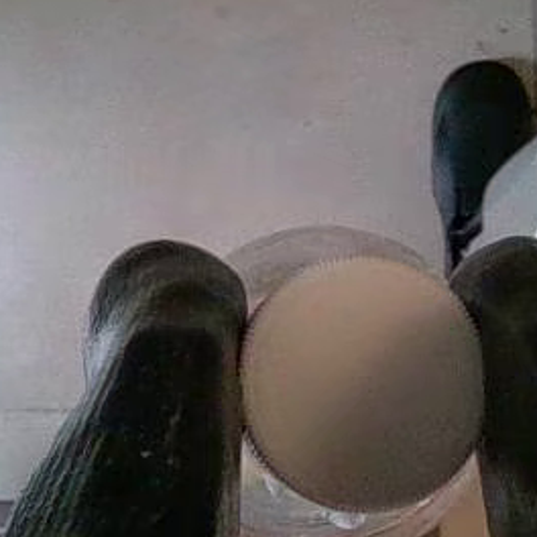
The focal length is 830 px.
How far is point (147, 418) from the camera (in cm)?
6.4
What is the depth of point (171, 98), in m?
0.640
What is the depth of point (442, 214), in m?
0.586
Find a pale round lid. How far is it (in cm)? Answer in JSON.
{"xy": [361, 352], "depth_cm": 8.8}
